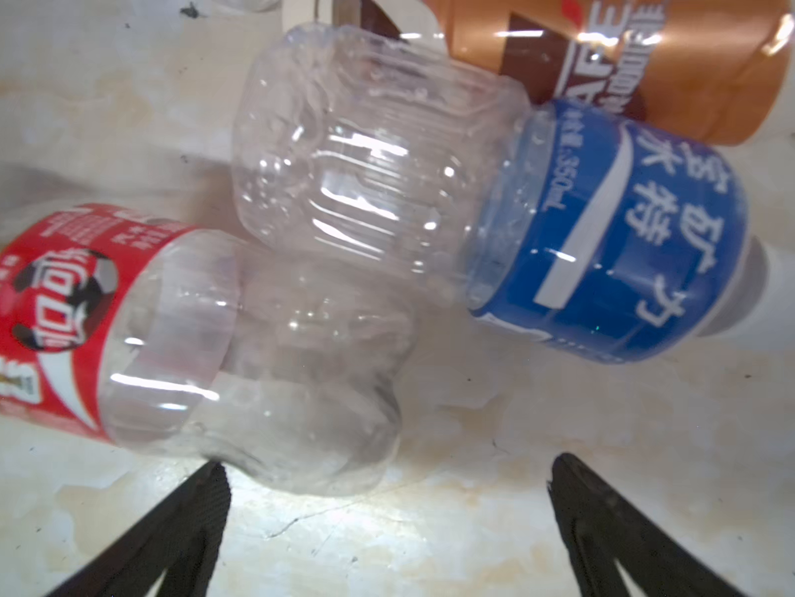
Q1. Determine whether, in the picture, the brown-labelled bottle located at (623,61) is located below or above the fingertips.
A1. Above.

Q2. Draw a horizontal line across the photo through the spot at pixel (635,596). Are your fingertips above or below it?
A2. Above.

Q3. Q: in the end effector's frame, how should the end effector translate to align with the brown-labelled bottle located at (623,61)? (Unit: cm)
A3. 6 centimeters right, 10 centimeters up.

